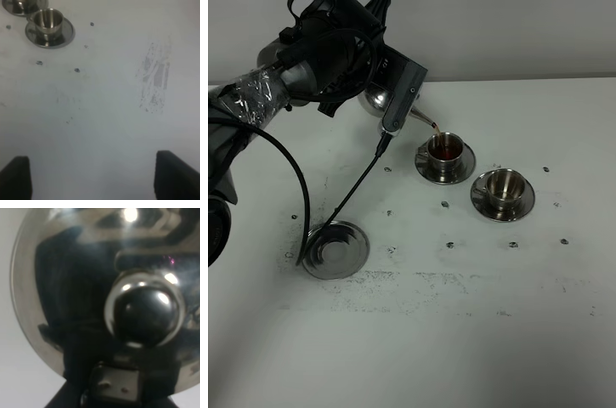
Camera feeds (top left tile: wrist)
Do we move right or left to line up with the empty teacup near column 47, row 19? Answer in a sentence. With the gripper as reference, the empty teacup near column 47, row 19 sits to the left.
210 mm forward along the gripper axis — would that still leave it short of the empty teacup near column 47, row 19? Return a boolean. True
